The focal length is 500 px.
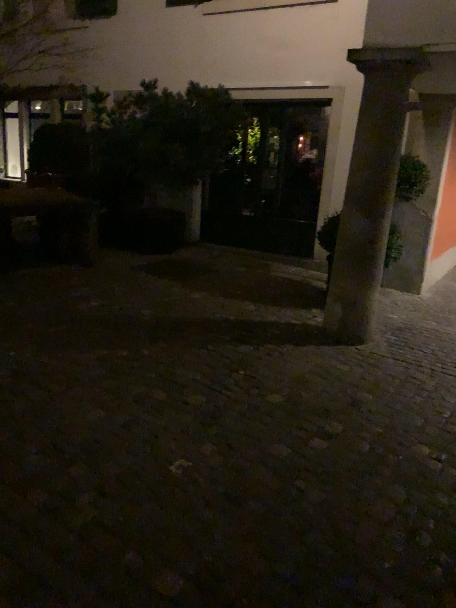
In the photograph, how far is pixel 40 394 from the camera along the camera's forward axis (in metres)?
2.86

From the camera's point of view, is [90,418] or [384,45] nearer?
[90,418]

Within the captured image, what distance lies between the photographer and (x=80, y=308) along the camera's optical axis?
428 centimetres

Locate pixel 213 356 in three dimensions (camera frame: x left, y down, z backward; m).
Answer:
(0.10, 0.42, -3.62)

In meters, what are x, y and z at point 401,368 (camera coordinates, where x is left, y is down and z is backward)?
(-1.30, 0.53, -3.75)

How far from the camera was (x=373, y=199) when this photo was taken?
3879 millimetres

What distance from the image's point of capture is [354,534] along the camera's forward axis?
204 cm

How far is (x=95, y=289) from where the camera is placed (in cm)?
482

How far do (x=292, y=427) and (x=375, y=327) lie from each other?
6.61 feet

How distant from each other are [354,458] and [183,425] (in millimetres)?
906

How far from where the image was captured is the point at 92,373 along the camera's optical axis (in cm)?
317

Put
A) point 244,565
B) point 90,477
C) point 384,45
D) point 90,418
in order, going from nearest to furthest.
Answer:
point 244,565, point 90,477, point 90,418, point 384,45

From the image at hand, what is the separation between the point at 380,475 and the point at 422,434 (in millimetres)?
543

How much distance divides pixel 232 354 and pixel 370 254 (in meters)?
1.37

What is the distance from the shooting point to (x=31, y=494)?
209cm

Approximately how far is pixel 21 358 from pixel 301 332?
7.15ft

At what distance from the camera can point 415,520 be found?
7.04 ft

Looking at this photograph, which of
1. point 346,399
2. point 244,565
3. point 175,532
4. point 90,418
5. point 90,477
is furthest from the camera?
point 346,399

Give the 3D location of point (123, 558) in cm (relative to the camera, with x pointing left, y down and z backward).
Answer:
(38, 94, -182)

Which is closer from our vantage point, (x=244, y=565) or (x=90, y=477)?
(x=244, y=565)

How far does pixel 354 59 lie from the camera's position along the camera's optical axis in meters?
3.68

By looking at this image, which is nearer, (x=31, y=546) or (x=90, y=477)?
(x=31, y=546)

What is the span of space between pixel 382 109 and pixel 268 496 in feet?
9.32
